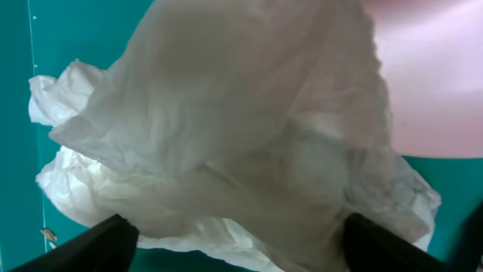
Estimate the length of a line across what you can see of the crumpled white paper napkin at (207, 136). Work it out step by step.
Real size ≈ 12.7 cm
Endpoints: (50, 136), (389, 136)
Apparent size = 389 - 50 = 339 px
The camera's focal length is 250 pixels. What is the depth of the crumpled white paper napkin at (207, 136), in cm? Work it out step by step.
Distance = focal length * real size / apparent size = 250 * 12.7 / 339 = 9.4 cm
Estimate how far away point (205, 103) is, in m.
0.088
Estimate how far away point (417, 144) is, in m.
0.087
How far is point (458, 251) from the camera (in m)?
0.100
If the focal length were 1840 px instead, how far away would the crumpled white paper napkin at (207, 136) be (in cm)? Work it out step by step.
Distance = focal length * real size / apparent size = 1840 * 12.7 / 339 = 68.9 cm
